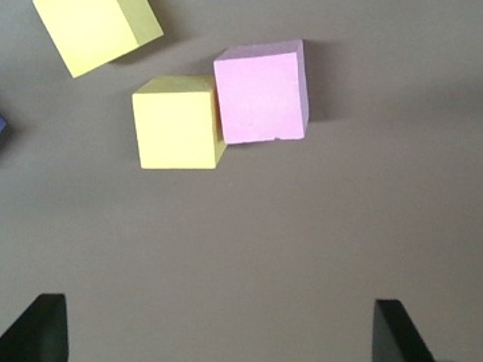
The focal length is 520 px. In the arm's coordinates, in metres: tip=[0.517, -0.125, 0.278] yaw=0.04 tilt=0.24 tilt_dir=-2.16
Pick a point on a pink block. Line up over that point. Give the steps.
Pink block: pixel (263, 97)
Where the gripper would land: (283, 128)
Error right in the picture ≈ -0.014 m
Error up in the picture ≈ 0.023 m
Picture right, in the arm's axes = (cos(yaw), sin(yaw)) = (cos(0.04), sin(0.04)) = (0.999, 0.040)
Picture up, in the arm's axes = (-sin(yaw), cos(yaw)) = (-0.040, 0.999)
Move = error right × picture right + error up × picture up = -0.014 × (0.999, 0.040) + 0.023 × (-0.040, 0.999) = (-0.015, 0.022) m
New position = tip + move = (0.517, -0.125) + (-0.015, 0.022) = (0.502, -0.103) m
Length of the move = √((-0.015)² + 0.022²) = 0.027 m
Lined up already (within 0.02 m)? 0.027 ≥ 0.02, so no
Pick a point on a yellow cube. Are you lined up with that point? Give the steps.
Yellow cube: pixel (98, 16)
Where the gripper would land: (283, 128)
Error right in the picture ≈ -0.133 m
Error up in the picture ≈ 0.080 m
Picture right, in the arm's axes = (cos(yaw), sin(yaw)) = (cos(0.04), sin(0.04)) = (0.999, 0.040)
Picture up, in the arm's axes = (-sin(yaw), cos(yaw)) = (-0.040, 0.999)
Move = error right × picture right + error up × picture up = -0.133 × (0.999, 0.040) + 0.080 × (-0.040, 0.999) = (-0.136, 0.075) m
New position = tip + move = (0.517, -0.125) + (-0.136, 0.075) = (0.381, -0.050) m
Length of the move = √((-0.136)² + 0.075²) = 0.155 m
Lined up (within 0.02 m)? 0.155 ≥ 0.02, so no
